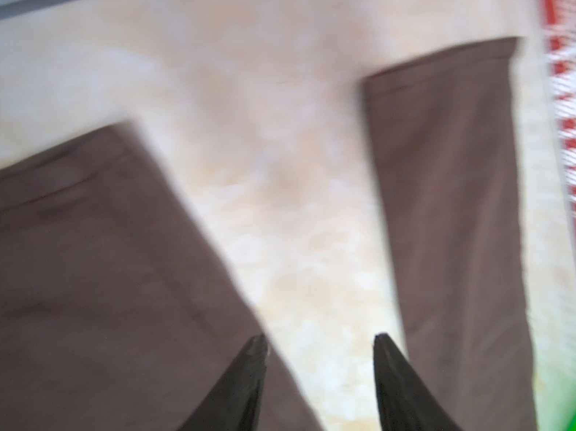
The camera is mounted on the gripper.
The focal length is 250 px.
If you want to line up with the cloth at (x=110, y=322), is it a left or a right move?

Left

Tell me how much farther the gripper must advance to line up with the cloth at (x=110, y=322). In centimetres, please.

About 3.8 centimetres

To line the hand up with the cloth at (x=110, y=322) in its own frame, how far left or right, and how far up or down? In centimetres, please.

Left 12.1 centimetres, down 3.2 centimetres

